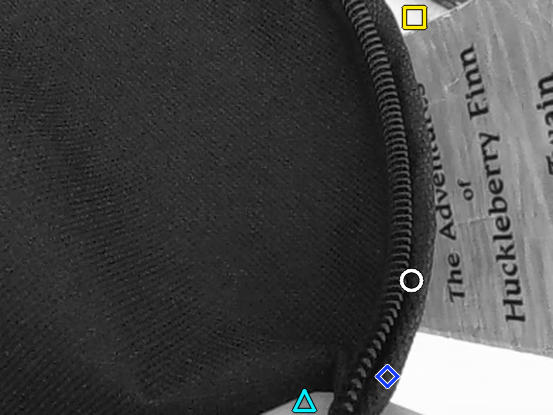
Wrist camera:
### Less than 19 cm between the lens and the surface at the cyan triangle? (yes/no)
yes

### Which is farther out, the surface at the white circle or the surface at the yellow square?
surface at the yellow square

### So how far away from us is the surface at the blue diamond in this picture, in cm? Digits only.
7.6

